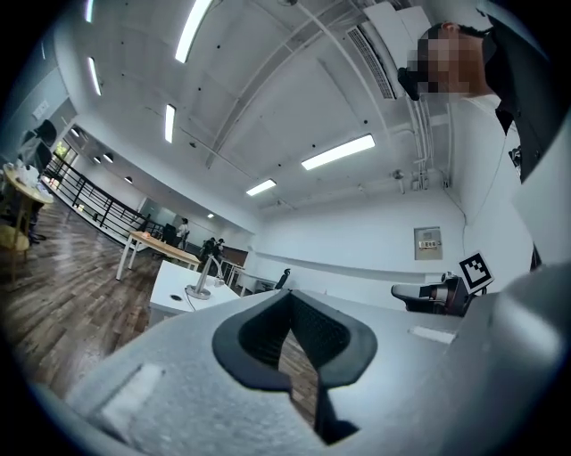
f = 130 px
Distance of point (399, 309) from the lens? 1.493 metres or so.
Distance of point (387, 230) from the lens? 2.110 metres or so.
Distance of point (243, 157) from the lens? 3.245 metres or so.
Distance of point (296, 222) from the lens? 3.977 metres or so.
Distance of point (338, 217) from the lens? 3.022 metres or so.
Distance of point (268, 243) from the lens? 4.470 metres or so.
